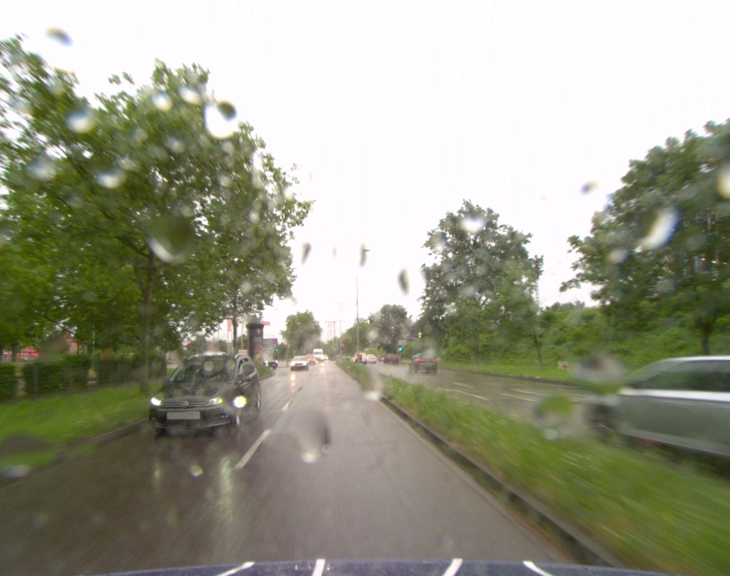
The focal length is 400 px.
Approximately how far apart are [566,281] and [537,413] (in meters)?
28.9

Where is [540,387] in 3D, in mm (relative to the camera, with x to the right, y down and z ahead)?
(10702, 6248, 25776)

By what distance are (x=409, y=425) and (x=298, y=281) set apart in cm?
2225

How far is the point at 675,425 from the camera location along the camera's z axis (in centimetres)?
541

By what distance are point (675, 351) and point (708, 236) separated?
10285mm

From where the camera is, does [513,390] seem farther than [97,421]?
Yes

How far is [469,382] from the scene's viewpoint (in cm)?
2374

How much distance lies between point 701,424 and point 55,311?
2989 cm

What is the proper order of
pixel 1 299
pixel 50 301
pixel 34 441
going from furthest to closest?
pixel 50 301, pixel 1 299, pixel 34 441

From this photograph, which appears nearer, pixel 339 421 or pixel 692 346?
pixel 339 421

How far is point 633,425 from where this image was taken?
6166mm

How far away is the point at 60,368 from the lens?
18569 millimetres

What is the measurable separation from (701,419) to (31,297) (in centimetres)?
2329

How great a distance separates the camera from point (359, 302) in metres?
34.4

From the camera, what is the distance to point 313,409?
11.9 meters

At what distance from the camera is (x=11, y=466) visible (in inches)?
195

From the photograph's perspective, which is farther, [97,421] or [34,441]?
[97,421]

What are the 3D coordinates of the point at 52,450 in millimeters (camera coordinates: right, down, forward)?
(-5250, 2668, 5877)

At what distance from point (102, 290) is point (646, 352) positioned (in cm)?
3467

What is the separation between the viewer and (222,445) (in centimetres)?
707

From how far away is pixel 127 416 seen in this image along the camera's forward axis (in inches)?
347

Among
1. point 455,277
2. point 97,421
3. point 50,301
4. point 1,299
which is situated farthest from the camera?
point 455,277

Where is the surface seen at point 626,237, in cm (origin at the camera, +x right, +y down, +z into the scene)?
(1095, -195, 1927)
